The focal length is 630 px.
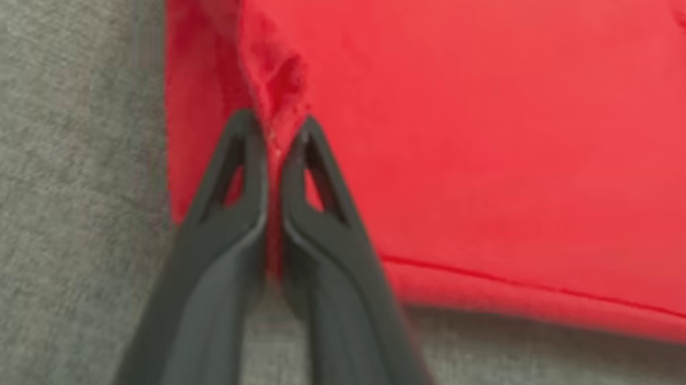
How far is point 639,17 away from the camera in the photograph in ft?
0.93

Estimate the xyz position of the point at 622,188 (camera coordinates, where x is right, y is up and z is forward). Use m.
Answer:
(0.088, 0.002, 0.214)

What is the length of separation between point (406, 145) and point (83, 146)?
0.09 meters

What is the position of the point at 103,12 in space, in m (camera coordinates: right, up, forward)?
(-0.055, 0.041, 0.135)

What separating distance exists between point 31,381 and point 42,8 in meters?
0.08

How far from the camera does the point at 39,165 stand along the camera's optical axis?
0.11 meters

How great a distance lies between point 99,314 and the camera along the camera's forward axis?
0.365 ft

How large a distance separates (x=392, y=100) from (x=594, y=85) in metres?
0.10

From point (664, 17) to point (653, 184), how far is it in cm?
11.2

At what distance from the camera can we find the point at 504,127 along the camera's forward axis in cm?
19.8

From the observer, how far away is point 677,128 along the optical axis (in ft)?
0.83

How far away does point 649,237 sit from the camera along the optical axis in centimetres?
20.7

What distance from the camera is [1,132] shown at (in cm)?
11.2

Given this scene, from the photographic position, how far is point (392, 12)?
7.70 inches

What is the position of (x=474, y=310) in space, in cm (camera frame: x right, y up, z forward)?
(3.0, -2.7, 15.9)

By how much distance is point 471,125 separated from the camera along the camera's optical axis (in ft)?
0.62
